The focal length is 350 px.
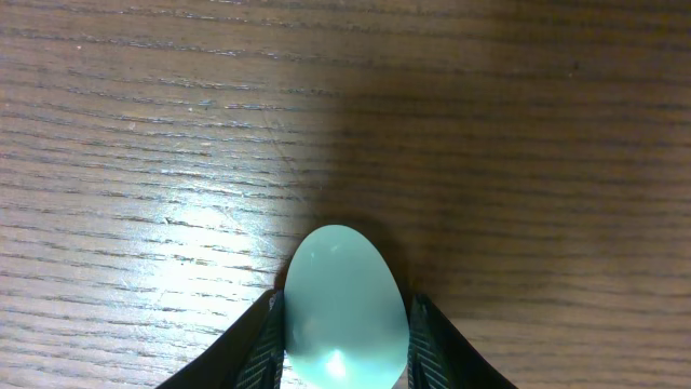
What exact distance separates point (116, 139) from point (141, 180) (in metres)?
0.012

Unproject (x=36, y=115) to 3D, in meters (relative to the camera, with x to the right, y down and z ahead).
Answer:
(-0.077, -0.020, 0.087)

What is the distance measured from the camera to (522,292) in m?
0.095

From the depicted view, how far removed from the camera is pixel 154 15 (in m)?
0.080

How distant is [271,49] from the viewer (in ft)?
0.266

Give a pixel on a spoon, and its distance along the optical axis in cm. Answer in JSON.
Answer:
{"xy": [346, 282], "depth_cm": 8.6}

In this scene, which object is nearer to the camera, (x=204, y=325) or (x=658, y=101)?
(x=658, y=101)

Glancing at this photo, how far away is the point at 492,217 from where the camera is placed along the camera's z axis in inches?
3.54

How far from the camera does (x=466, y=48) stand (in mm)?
80

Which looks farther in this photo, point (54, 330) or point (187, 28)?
point (54, 330)

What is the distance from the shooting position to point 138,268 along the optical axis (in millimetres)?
97

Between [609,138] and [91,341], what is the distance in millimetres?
153

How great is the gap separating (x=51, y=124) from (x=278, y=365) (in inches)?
3.37

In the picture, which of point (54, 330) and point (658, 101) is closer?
point (658, 101)

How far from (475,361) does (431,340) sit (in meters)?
0.014

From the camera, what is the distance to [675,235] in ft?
0.294

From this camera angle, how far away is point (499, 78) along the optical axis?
8.1cm

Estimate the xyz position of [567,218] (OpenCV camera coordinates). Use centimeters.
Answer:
(5.8, 0.7, 8.9)
